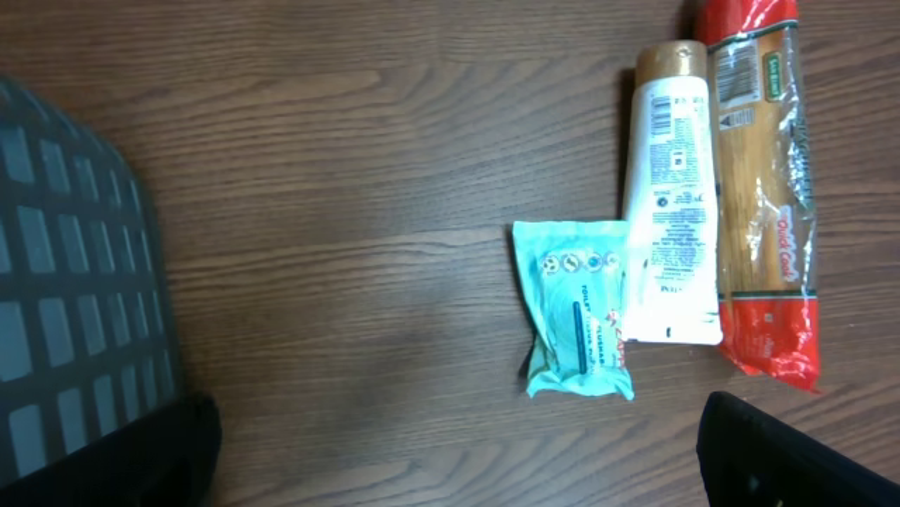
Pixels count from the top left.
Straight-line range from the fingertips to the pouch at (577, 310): 240 millimeters.
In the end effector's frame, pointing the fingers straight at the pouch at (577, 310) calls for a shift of 87 millimeters right and 103 millimeters down.
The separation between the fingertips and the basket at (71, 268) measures 198 millimeters.
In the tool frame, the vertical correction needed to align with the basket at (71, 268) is 20 millimeters down.
